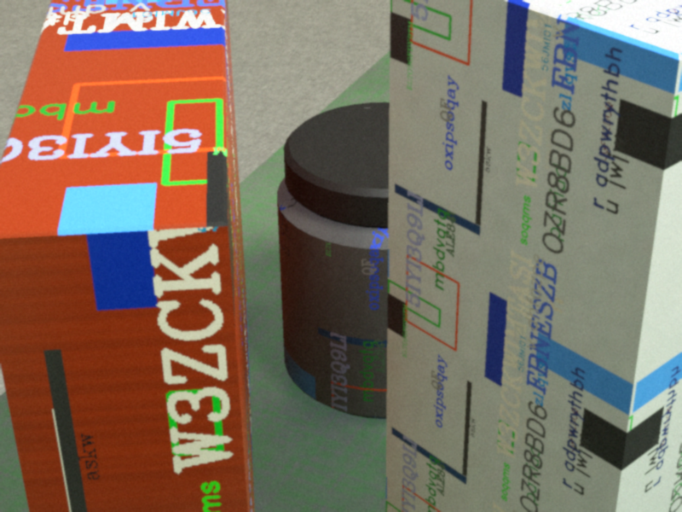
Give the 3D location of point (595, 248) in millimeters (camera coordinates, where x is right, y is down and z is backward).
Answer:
(49, -1, -239)

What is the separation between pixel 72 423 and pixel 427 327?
0.281ft

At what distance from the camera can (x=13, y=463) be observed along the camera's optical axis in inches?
17.34

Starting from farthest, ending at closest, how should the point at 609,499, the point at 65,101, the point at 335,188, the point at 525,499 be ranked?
the point at 335,188, the point at 65,101, the point at 525,499, the point at 609,499

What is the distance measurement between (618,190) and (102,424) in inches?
5.27

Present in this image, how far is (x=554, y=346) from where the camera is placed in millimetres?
258

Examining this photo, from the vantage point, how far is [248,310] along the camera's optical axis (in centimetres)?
52.0

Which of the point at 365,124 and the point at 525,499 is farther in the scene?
the point at 365,124

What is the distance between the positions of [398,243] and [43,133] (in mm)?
91

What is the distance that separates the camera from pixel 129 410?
0.290m

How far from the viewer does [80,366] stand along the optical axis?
0.282m

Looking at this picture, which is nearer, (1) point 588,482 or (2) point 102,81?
(1) point 588,482

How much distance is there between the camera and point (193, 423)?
29.4 cm

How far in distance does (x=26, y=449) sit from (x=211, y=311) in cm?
5.8

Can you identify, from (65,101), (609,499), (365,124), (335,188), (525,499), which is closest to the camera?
(609,499)

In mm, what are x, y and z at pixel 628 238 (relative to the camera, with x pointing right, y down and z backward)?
(53, -3, -231)

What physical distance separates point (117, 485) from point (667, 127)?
0.527ft

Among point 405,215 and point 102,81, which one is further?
point 102,81

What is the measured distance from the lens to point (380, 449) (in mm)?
445

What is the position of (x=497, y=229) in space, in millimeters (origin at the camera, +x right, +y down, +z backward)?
(32, -6, -258)

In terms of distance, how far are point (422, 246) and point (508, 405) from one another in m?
0.040

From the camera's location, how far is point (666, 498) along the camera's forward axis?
278mm

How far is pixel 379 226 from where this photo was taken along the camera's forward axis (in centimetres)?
41.2
